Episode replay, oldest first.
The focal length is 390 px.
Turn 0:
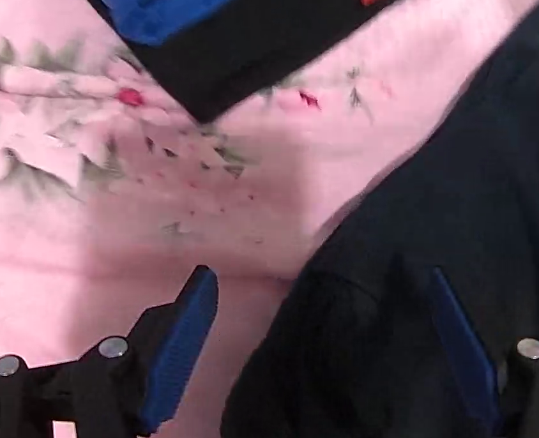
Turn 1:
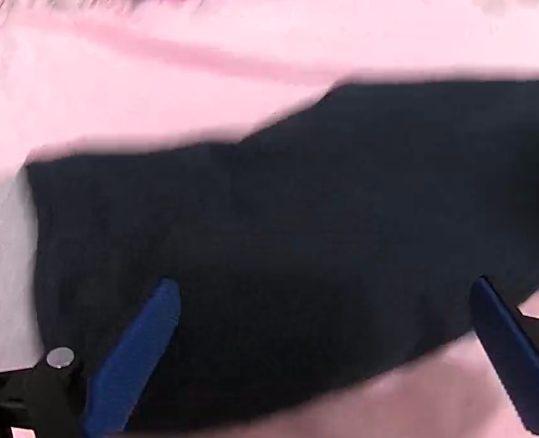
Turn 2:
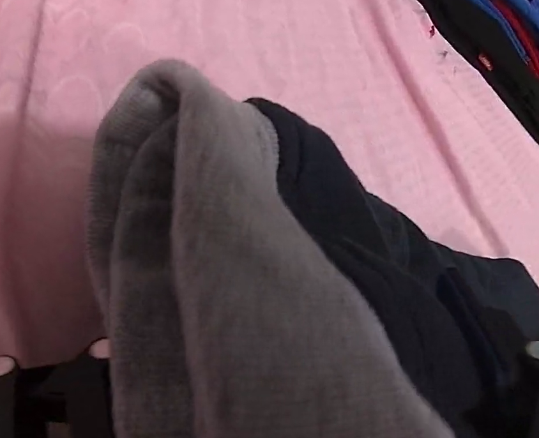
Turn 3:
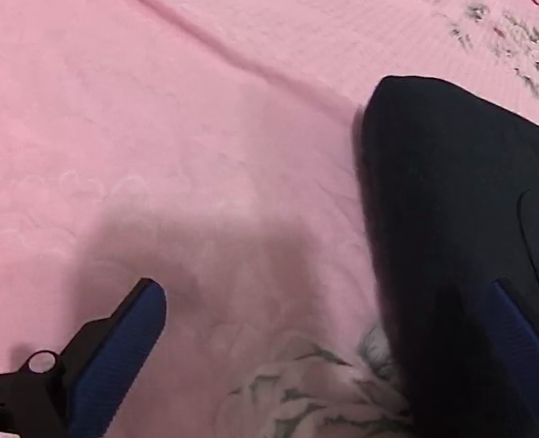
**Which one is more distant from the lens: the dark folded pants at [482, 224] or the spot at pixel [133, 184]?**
the spot at pixel [133, 184]

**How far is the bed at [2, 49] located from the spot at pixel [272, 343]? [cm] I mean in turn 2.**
approx. 13.3 centimeters

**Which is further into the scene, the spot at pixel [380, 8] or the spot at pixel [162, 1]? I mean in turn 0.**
the spot at pixel [380, 8]

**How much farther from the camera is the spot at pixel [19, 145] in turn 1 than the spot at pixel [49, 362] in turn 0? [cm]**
8.9 centimeters

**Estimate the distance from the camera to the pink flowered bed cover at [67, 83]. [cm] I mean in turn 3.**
approx. 17.7 centimeters

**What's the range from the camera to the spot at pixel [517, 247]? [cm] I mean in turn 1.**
approx. 17.9 centimeters

